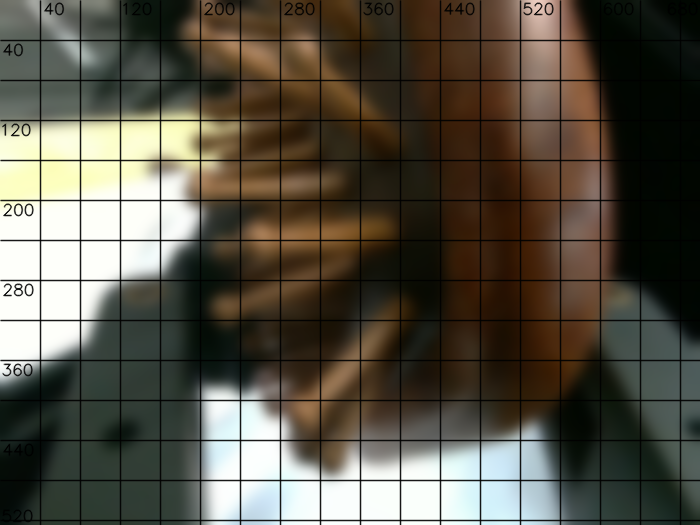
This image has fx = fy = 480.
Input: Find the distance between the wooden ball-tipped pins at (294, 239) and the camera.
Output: Approx. 70 mm.
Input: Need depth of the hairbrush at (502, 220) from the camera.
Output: Approx. 56 mm.
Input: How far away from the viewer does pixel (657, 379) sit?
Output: Approx. 67 mm.
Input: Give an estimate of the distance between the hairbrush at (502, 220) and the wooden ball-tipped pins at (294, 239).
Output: Approx. 30 mm.
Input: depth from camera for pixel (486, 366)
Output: Approx. 63 mm.
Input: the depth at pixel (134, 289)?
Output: Approx. 82 mm.
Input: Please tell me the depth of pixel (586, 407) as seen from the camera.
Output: Approx. 75 mm.
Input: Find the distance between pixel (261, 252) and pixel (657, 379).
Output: Approx. 58 mm.
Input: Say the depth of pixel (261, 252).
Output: Approx. 68 mm.
